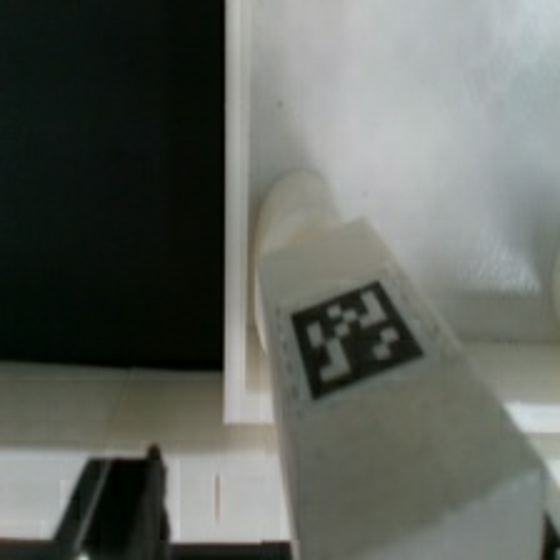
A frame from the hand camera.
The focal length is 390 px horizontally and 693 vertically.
Q1. Compare point (406, 53) with point (306, 318): which one is closer to the camera?
A1. Point (306, 318) is the nearer one.

Q2. How much distance separates the camera from point (326, 298)? Use cm.
A2. About 9.6 cm.

Q3. Measure how far point (16, 421) and point (513, 321) are from each other. Use cm.
A3. They're about 18.3 cm apart.

Q4. How far away does point (513, 321) sit from the point where this was shot? Use cm.
A4. 15.9 cm, roughly.

Q5. From this vantage point, how far off is point (16, 421)? Use cm.
A5. 12.9 cm.

Q6. I'd like to know the distance between point (198, 83) and point (406, 53). Use cm.
A6. approx 7.0 cm

Q7. Can you tell how far point (183, 208) is from the camera? Use cm.
A7. It's roughly 13.9 cm from the lens.

Q8. Give me the range from the camera to point (198, 83). Use cm.
A8. Looks like 13.1 cm.

